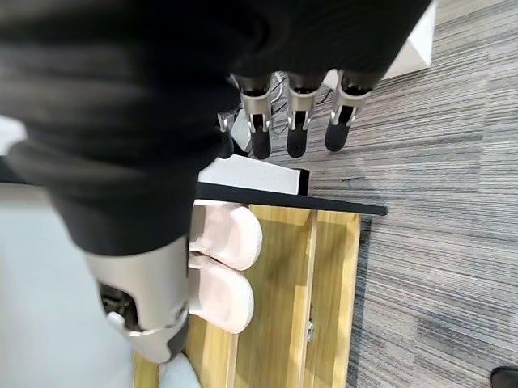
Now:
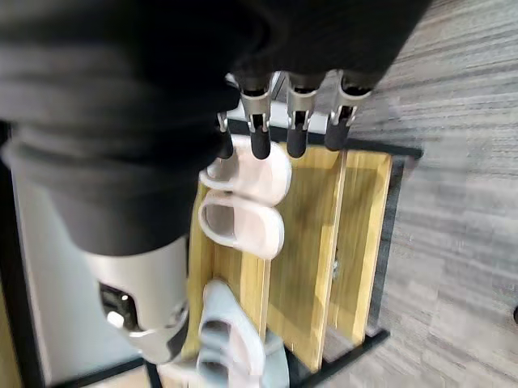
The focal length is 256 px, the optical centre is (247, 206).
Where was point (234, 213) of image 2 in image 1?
[200, 277]
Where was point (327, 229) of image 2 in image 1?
[300, 289]
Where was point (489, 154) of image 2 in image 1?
[448, 215]
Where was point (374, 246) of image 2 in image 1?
[348, 304]
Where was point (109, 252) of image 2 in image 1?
on the gripper
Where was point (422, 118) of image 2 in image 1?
[385, 179]
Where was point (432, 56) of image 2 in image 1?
[389, 125]
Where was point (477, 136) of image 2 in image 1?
[435, 198]
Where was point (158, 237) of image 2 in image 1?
on the gripper
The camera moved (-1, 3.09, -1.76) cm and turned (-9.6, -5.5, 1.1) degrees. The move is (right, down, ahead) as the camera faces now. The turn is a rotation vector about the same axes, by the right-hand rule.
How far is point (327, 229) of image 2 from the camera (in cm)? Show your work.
Same point in image 1: (300, 289)
Lens distortion: small
Without the rotation = (300, 289) rotated by (9.6, 5.5, -1.1) degrees = (325, 244)
Shift in y = 244 - 229 = 15 px
Pixels from centre = 244 - 206 = 38 px
Depth = (focal length · move down - pixels from centre · move ahead) / shift = (256 · 3.09 - 38 · (-1.76)) / 15 = (791.04 - (-66.88)) / 15 = 857.92 / 15 = 57.2 cm
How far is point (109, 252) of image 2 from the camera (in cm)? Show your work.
Same point in image 1: it moves with the camera, so can't triangulate
Depth by eye ≈ 6.1 cm
